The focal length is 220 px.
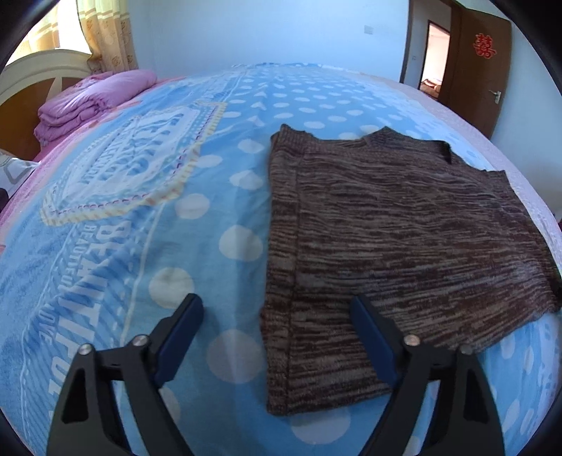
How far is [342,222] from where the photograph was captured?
0.475ft

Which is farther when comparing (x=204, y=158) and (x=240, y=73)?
(x=240, y=73)

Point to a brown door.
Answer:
[481, 59]

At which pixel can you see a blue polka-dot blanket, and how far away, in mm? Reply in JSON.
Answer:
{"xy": [123, 210], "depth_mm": 162}

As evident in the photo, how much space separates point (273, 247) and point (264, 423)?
9.9 centimetres

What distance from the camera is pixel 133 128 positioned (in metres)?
0.30

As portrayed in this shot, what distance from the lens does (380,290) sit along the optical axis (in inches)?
4.59

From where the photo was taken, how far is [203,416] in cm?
7.4

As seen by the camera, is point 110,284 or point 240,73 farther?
point 240,73

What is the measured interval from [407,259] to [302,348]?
91mm

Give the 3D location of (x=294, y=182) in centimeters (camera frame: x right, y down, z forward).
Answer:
(1.6, -4.7, 17.2)

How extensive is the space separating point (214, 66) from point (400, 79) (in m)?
1.85

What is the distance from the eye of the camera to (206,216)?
0.514ft

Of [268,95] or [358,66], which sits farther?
[358,66]

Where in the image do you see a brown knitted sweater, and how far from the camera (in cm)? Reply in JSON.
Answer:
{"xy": [403, 238], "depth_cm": 13.5}

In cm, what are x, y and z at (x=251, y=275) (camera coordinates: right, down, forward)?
(-1.4, 2.1, 12.7)

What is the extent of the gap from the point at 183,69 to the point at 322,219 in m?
2.19

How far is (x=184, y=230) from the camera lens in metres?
0.15

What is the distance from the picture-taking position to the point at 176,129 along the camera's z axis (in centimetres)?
26.9

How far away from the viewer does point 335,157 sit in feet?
0.66
